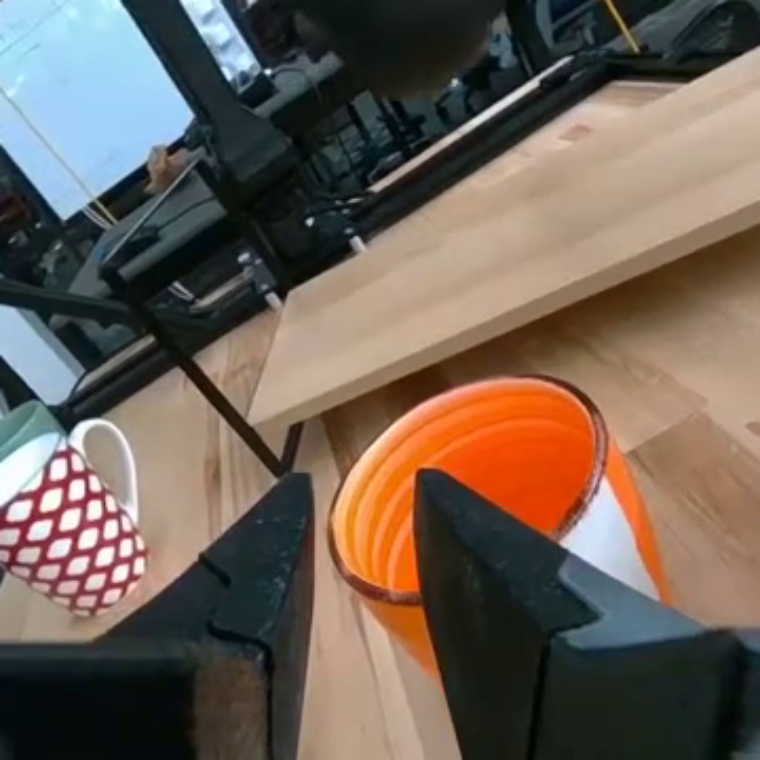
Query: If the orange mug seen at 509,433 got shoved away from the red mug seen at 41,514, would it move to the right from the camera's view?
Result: yes
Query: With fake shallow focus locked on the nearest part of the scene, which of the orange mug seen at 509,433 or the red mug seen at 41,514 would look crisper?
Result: the orange mug
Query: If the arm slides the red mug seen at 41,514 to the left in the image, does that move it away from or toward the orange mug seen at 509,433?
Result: away from
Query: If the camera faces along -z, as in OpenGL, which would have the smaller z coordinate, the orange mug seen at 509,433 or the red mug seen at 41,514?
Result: the red mug
